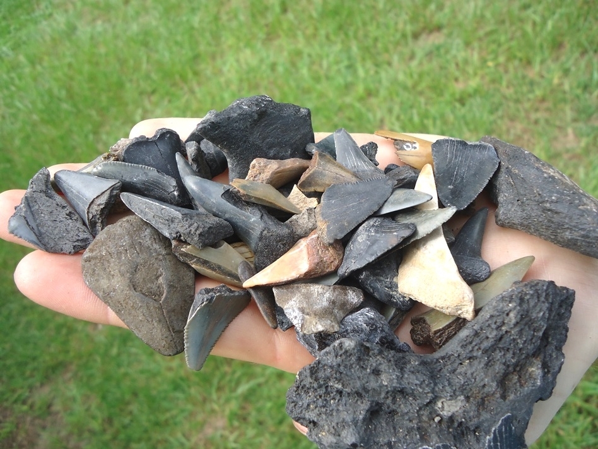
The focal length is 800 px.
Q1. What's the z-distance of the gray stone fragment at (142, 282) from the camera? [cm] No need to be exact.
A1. Approximately 22 centimetres.

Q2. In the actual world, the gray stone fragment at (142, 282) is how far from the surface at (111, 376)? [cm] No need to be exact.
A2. Approximately 9 centimetres.

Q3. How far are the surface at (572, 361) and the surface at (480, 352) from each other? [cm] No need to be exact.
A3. Approximately 3 centimetres.

